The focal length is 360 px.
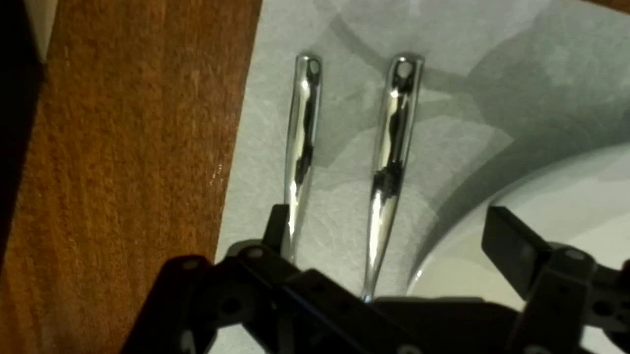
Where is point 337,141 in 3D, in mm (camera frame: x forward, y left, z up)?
(185, -10, 19)

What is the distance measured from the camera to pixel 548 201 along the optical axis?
170mm

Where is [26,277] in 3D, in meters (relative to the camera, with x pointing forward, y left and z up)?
(0.251, 0.203, -0.069)

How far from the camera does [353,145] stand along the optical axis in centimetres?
18.4

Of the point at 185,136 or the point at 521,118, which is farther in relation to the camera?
the point at 185,136

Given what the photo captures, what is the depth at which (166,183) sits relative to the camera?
8.21 inches

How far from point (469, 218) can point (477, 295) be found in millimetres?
60

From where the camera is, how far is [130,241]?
228mm

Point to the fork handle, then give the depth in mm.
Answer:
[303, 128], 183 mm

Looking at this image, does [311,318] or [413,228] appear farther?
[413,228]

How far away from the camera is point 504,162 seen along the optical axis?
0.177m

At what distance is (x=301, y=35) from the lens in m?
0.168

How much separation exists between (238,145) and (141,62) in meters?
0.064

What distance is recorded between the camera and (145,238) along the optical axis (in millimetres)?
225

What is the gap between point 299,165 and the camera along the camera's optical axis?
191 mm

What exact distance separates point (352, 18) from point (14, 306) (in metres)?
0.306

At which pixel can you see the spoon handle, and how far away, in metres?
[393,132], 0.176 metres

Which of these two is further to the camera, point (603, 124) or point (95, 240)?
point (95, 240)

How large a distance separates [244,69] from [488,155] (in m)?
0.127
